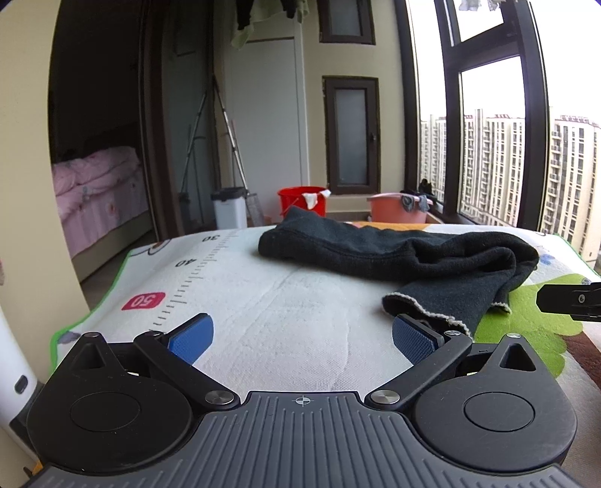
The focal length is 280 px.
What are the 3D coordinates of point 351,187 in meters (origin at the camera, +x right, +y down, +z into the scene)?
(0.399, -0.479, 2.210)

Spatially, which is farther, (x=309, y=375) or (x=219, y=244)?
(x=219, y=244)

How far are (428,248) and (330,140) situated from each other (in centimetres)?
197.9

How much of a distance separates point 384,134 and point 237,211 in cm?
130.1

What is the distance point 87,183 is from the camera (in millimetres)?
1208

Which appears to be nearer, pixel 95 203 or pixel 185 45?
pixel 95 203

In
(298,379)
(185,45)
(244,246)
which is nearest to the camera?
(298,379)

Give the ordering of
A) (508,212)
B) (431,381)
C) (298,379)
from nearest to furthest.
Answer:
(431,381)
(298,379)
(508,212)

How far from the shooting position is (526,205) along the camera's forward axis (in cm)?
82.6

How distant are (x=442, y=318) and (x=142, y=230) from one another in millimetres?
2193

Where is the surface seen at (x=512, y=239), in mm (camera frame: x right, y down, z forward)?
(249, -9, 266)

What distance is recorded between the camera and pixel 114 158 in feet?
4.749

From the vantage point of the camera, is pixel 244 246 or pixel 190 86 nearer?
pixel 244 246

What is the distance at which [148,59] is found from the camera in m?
1.006

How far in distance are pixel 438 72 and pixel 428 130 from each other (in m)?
0.473

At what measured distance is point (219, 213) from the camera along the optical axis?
1.642 metres

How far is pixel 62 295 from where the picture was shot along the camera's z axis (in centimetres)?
50.6

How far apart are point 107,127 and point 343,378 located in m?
2.168

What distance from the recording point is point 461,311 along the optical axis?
0.717 ft

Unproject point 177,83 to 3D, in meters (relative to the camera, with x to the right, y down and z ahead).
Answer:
(-0.905, -1.194, 1.662)

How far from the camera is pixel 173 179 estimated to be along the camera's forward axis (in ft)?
4.317

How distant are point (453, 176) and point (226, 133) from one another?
161.3 centimetres

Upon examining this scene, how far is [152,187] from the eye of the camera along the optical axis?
1233 millimetres
